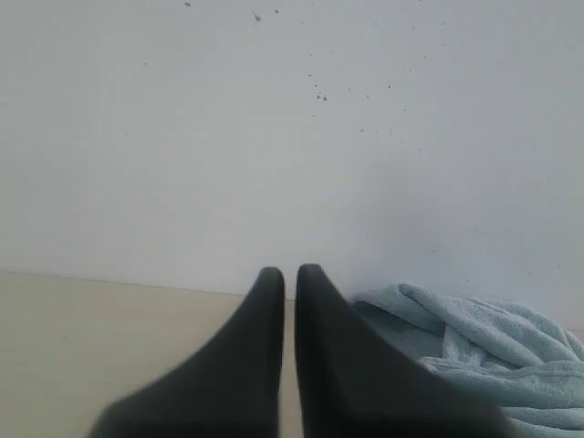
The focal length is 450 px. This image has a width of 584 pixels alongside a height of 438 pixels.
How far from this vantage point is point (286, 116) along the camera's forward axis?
63.2 cm

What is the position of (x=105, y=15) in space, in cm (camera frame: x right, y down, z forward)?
(-24.0, -23.8, 58.8)

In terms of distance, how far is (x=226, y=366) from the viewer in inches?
2.69

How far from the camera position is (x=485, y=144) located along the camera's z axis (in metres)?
0.652

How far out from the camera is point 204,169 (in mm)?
646

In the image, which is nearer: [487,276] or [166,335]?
[166,335]

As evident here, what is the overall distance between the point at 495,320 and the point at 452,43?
382 mm

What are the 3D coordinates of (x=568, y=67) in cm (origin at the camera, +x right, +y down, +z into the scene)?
(38.3, -18.1, 62.4)

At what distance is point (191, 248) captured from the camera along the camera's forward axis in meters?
0.679

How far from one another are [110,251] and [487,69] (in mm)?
599

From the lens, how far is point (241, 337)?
79 mm

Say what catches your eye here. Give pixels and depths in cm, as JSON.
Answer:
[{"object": "towel", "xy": [493, 356], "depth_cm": 58.1}]

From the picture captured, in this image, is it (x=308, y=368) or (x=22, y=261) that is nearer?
(x=308, y=368)

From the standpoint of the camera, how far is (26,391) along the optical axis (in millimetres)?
441

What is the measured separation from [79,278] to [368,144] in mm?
477

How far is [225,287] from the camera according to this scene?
27.59 inches

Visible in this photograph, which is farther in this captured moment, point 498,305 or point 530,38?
point 498,305

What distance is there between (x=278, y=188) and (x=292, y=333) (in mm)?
547
